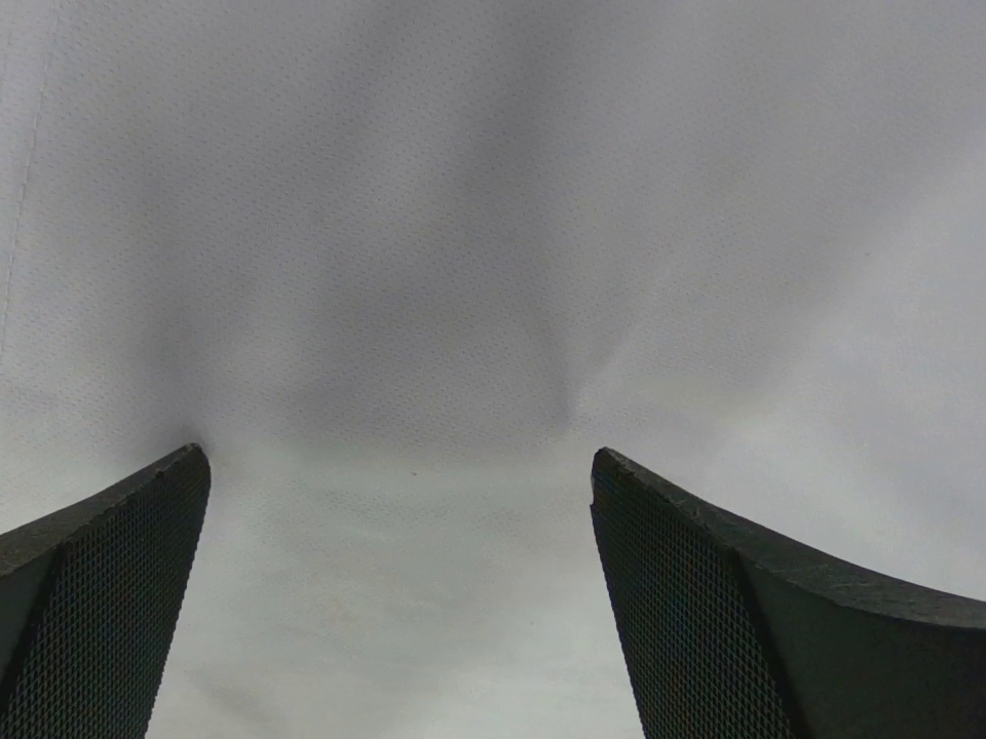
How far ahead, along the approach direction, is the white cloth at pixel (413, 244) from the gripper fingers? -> 2.7 cm.
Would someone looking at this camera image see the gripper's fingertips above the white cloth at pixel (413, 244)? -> No.
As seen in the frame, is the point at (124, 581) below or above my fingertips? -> Below.
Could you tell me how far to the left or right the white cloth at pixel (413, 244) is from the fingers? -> Right by 0.3 cm.
